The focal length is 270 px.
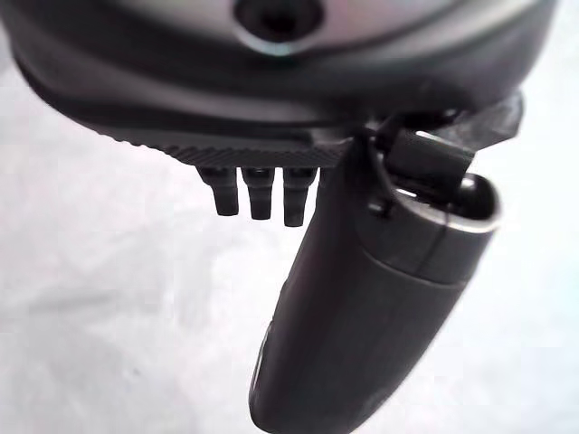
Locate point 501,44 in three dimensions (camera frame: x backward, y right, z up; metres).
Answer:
(-0.039, 0.031, 0.026)

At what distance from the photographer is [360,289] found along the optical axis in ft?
0.177

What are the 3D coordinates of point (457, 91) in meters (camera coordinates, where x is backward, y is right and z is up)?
(-0.045, 0.028, 0.022)

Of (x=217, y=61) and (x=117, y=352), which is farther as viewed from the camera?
(x=117, y=352)

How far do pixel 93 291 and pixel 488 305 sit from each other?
0.483m

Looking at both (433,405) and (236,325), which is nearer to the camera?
(433,405)

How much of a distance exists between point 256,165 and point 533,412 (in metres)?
0.320

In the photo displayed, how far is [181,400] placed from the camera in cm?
35.4

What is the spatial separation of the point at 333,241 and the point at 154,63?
4.4cm

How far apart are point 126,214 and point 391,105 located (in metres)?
0.394

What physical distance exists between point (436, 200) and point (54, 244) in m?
0.532

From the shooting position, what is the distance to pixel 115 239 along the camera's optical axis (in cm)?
37.3

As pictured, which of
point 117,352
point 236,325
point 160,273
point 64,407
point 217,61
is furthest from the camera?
point 64,407

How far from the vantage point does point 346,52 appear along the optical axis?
4.1cm

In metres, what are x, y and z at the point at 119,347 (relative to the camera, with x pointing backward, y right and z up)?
(-0.384, -0.238, -0.171)

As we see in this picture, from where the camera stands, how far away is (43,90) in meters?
0.071

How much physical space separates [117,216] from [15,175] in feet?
0.772

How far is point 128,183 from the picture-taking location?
360 mm

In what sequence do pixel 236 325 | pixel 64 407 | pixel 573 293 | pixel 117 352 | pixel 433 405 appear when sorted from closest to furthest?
pixel 573 293 < pixel 433 405 < pixel 236 325 < pixel 117 352 < pixel 64 407

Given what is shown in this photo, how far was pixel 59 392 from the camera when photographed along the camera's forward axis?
17.21 inches

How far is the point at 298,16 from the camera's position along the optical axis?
41 millimetres

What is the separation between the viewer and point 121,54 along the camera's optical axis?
40 mm
